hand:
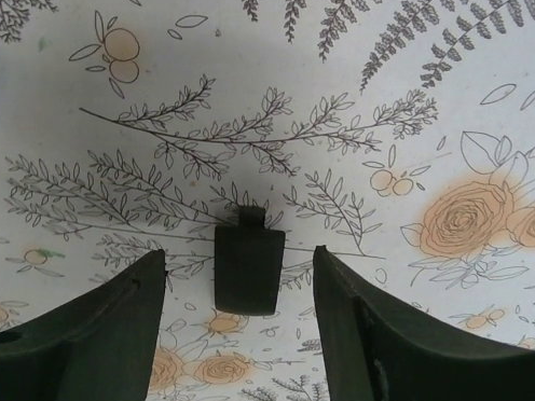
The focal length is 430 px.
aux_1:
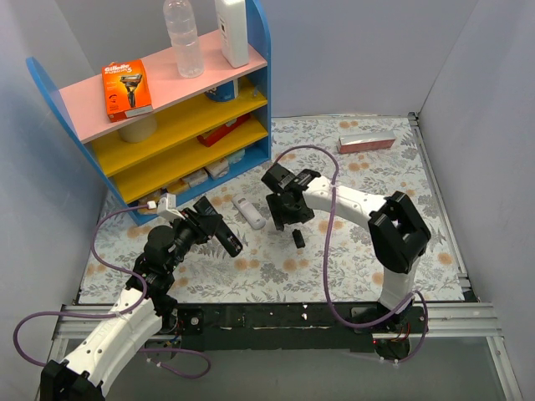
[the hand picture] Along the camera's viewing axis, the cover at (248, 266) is 6.7 in out.
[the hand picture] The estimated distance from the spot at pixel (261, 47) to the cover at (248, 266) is 3.3 in.
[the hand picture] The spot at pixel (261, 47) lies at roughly 5.2 in from the camera.
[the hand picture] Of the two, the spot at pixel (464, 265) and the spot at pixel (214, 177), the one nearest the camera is the spot at pixel (214, 177).
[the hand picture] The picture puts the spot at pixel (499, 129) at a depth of 6.4 in.
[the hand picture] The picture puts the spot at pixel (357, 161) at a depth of 6.3 in.
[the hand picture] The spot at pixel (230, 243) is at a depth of 6.4 in.
